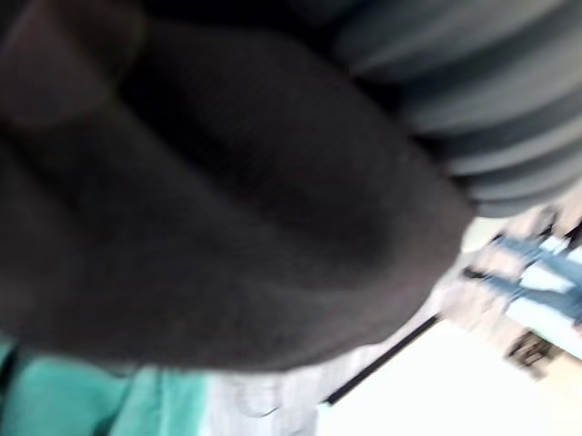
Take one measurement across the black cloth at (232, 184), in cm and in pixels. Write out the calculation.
True size ~ 8.1 cm
Opposite edges: (222, 368), (242, 28)
Size in pixels = sqrt((242 - 222)**2 + (368 - 28)**2) = 341 px
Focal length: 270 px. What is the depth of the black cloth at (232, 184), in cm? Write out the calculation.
Depth = focal length * true size / size in pixels = 270 * 8.1 / 341 = 6.4 cm
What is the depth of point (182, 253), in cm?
6.5
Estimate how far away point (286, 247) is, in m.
0.065
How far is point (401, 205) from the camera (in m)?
0.068
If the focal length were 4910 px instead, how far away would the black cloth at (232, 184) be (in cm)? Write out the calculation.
Depth = focal length * true size / size in pixels = 4910 * 8.1 / 341 = 116.6 cm
